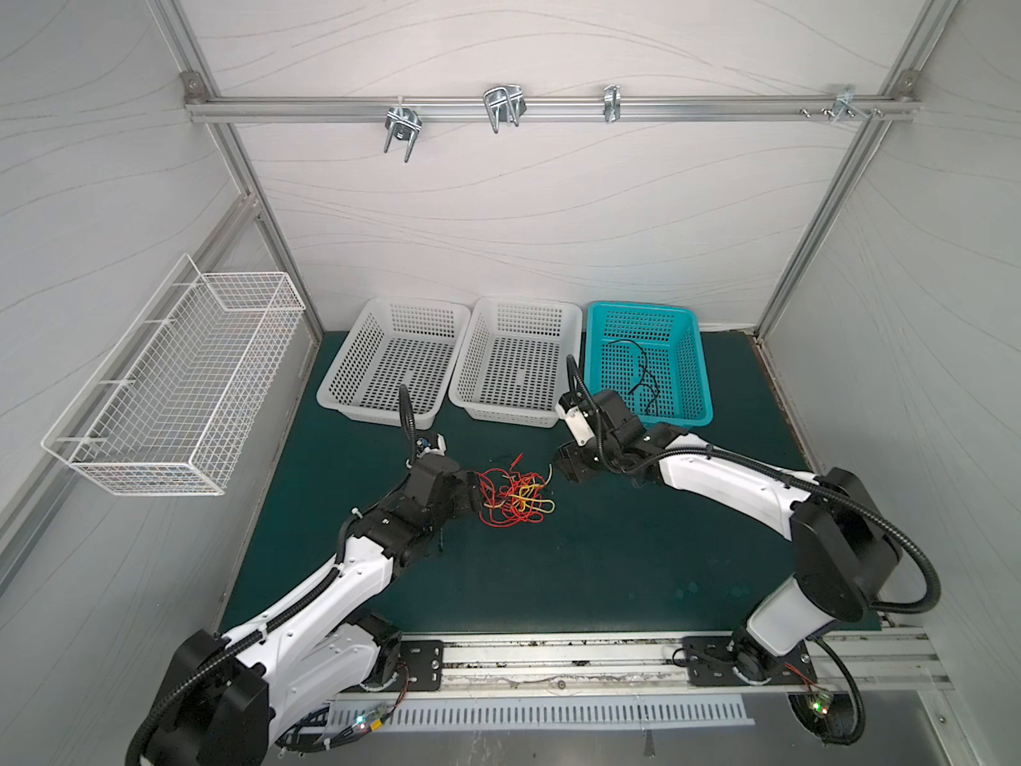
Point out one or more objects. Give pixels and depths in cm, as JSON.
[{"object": "black cable", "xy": [646, 372], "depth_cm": 115.9}, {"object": "aluminium base rail", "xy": [508, 657], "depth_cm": 76.6}]
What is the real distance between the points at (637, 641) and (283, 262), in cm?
106.1
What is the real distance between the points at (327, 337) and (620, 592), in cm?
95.2
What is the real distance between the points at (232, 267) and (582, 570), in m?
0.888
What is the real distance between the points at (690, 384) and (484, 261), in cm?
55.7
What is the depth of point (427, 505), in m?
0.640
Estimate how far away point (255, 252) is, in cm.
99.4
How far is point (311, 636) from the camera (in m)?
0.474
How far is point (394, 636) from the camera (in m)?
0.672
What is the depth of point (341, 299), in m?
1.183
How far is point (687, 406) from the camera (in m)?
1.051
